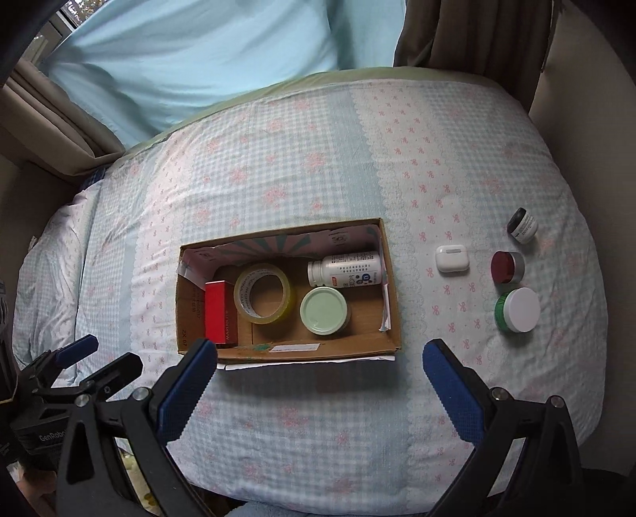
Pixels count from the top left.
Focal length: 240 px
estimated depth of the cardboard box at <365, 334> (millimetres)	346
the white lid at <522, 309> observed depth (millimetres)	271
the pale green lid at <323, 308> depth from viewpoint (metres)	0.35
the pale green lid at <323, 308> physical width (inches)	3
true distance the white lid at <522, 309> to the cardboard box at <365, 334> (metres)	0.25
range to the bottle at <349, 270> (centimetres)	34
